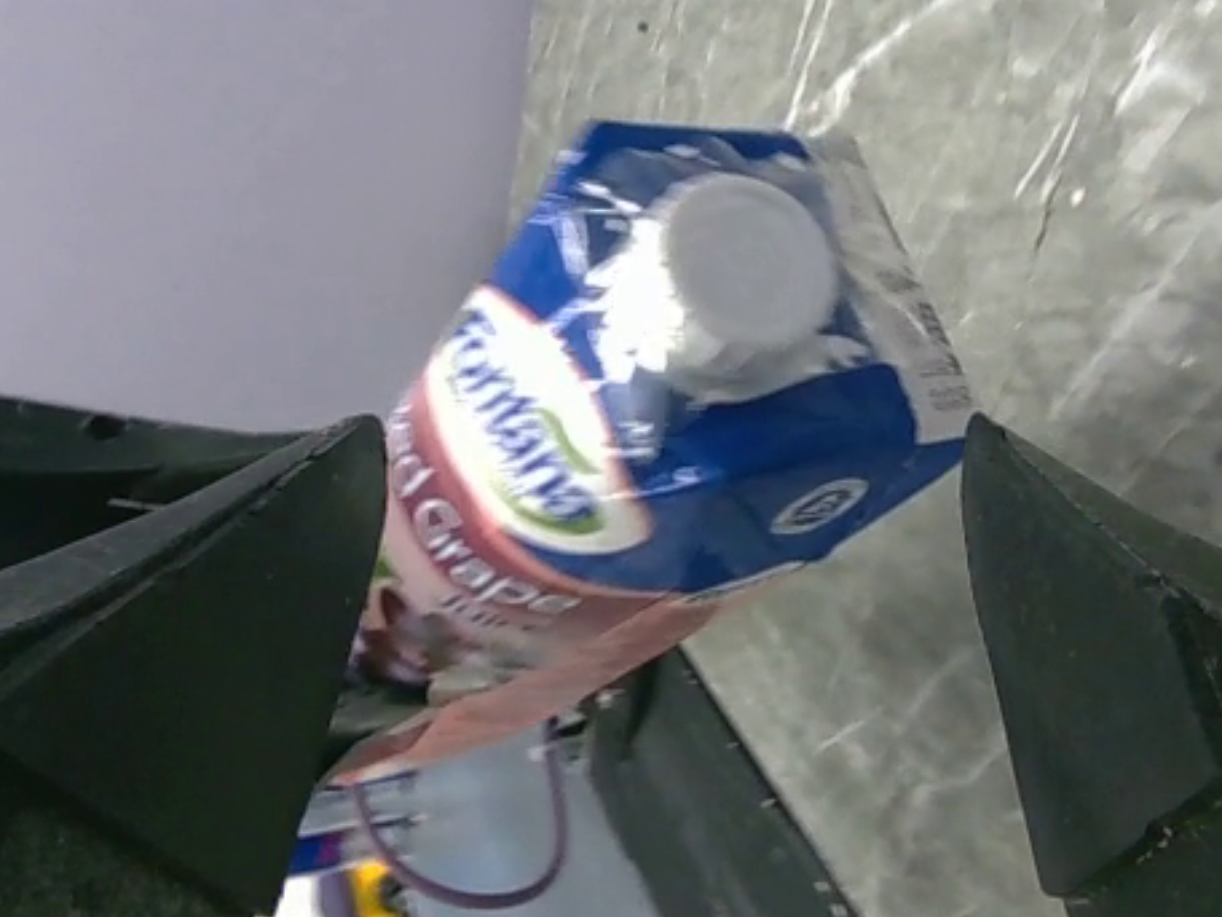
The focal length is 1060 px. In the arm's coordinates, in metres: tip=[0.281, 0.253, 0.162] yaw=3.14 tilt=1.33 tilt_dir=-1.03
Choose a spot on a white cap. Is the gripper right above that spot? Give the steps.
White cap: pixel (749, 266)
Going straight down, the gripper lands at: (806, 443)
Gap right in the picture ≈ -0.005 m
Gap up in the picture ≈ 0.027 m
Picture right, in the arm's axes = (cos(yaw), sin(yaw)) = (cos(3.14), sin(3.14)) = (-1.000, 0.002)
Picture up, in the arm's axes = (-sin(yaw), cos(yaw)) = (-0.002, -1.000)
Move = gap right × picture right + gap up × picture up = -0.005 × (-1.000, 0.002) + 0.027 × (-0.002, -1.000) = (0.005, -0.027) m
New position = tip + move = (0.281, 0.253) + (0.005, -0.027) = (0.286, 0.226) m
Distance to move = √(0.005² + (-0.027)²) = 0.027 m
Lined up (within 0.02 m)? 0.027 ≥ 0.02, so no
